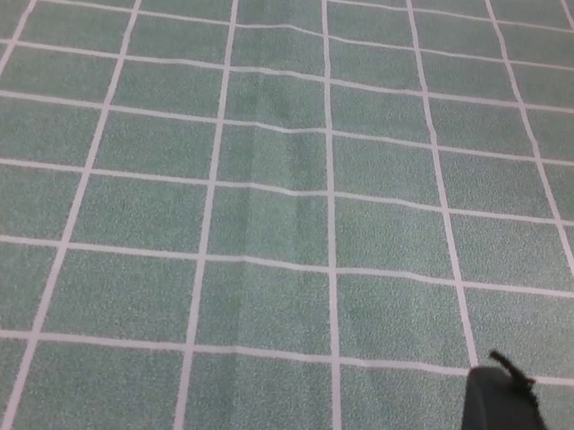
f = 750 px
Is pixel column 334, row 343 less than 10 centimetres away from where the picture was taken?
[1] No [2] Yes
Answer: [1] No
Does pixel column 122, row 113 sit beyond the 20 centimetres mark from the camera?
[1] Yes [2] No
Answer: [1] Yes
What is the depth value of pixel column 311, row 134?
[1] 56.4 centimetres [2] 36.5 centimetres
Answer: [2] 36.5 centimetres
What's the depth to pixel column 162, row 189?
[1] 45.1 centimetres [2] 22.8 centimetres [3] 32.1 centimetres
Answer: [3] 32.1 centimetres
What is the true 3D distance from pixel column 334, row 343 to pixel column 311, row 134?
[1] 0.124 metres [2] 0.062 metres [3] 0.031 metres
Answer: [1] 0.124 metres
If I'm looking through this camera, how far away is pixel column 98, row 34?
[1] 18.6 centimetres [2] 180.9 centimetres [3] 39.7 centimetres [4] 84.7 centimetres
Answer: [3] 39.7 centimetres
